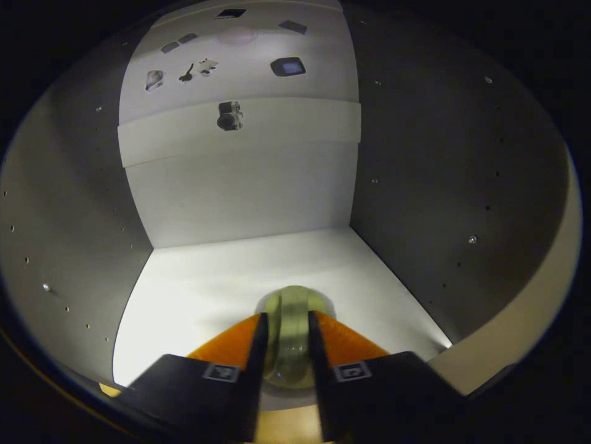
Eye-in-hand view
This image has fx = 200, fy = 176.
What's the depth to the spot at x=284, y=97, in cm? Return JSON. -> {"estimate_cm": 22.1}
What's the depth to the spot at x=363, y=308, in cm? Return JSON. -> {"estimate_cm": 19.3}
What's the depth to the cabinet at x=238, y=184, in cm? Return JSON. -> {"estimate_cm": 26.8}
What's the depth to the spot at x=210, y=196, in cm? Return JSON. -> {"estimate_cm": 26.6}
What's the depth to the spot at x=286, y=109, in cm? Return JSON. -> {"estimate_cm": 23.0}
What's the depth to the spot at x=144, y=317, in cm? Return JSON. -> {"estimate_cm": 15.8}
